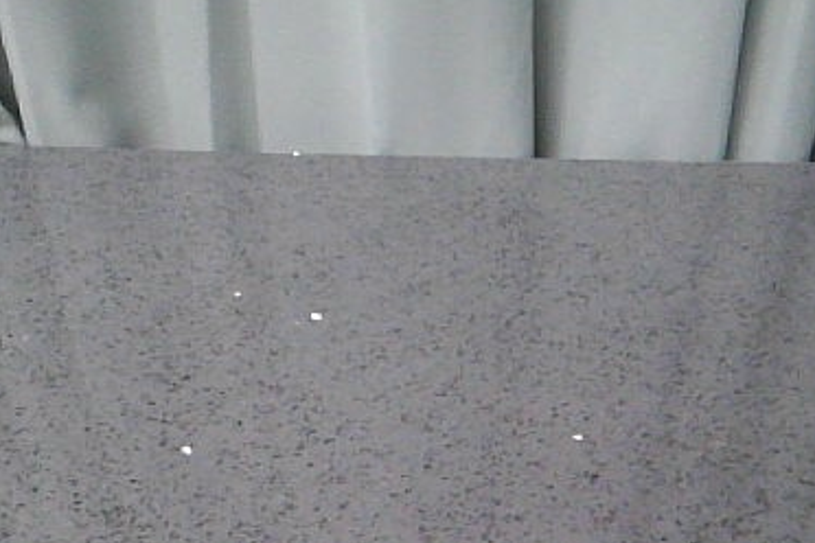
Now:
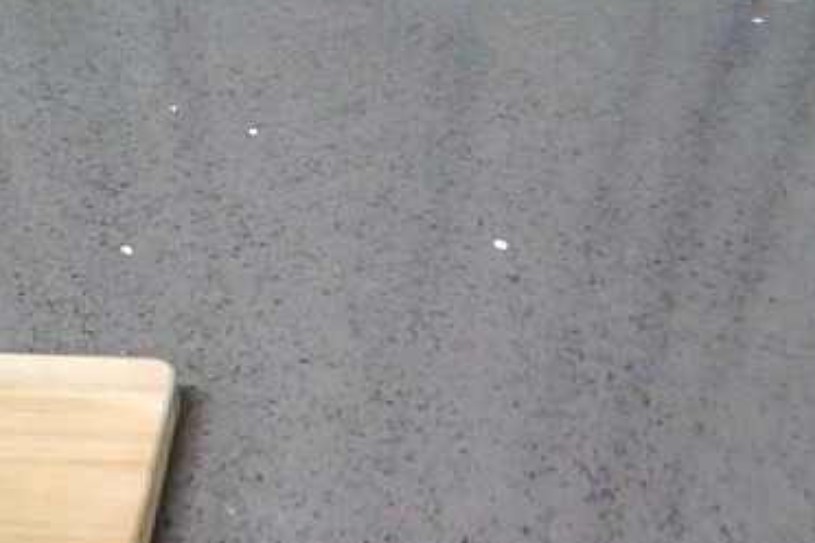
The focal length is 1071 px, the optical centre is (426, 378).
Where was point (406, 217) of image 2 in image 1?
[476, 409]
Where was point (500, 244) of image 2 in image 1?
[576, 436]
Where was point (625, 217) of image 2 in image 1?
[709, 405]
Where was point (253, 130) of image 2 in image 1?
[316, 315]
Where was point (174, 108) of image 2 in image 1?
[237, 294]
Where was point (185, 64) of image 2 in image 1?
[248, 247]
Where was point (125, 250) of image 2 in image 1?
[186, 451]
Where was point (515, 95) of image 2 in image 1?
[585, 271]
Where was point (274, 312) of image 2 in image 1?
[339, 519]
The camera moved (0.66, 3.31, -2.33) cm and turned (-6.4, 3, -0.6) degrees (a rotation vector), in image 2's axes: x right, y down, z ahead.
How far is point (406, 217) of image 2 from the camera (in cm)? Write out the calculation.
Same point in image 1: (476, 409)
Lens distortion: small
Without the rotation = (476, 409) rotated by (6.4, -3, 0.6) degrees = (420, 289)
Disparity in y = 289 - 217 = 72 px
Pixels from centre = 289 - 378 = -89 px
Depth = (focal length × move down - pixels from centre × move ahead) / disparity = (1071 × 3.31 - (-89) × (-2.33)) / 72 = (3545.01 - 207.37) / 72 = 3337.64 / 72 = 46.4 cm
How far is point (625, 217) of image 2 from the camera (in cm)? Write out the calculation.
Same point in image 1: (709, 405)
Lens distortion: small
Without the rotation = (709, 405) rotated by (6.4, -3, 0.6) degrees = (651, 288)
Disparity in y = 288 - 217 = 71 px
Pixels from centre = 288 - 378 = -90 px
Depth = (focal length × move down - pixels from centre × move ahead) / disparity = (1071 × 3.31 - (-90) × (-2.33)) / 71 = (3545.01 - 209.7) / 71 = 3335.31 / 71 = 47.0 cm
